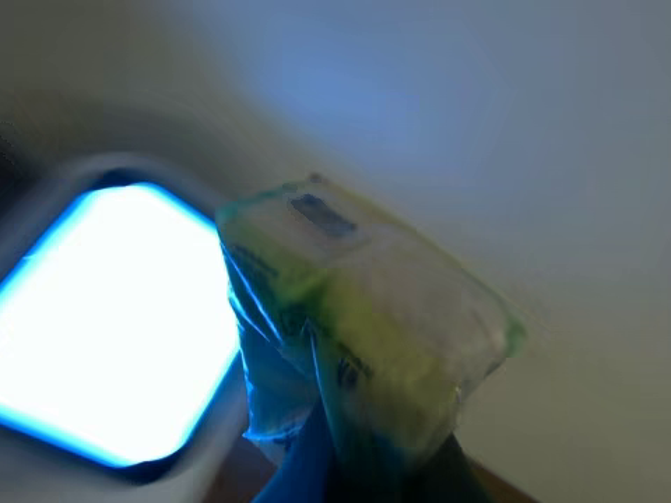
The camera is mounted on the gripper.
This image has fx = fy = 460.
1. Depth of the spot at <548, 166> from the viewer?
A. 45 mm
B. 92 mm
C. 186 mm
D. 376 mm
C.
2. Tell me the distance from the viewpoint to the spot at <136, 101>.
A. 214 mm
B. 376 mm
A.
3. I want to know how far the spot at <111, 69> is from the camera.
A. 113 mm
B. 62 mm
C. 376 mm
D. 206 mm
D.
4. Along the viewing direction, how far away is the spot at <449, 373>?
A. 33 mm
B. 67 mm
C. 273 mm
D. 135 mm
B.
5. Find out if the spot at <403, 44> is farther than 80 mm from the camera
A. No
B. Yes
B.
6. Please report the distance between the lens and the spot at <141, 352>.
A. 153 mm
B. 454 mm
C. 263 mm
A.
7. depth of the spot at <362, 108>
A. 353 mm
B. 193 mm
B.
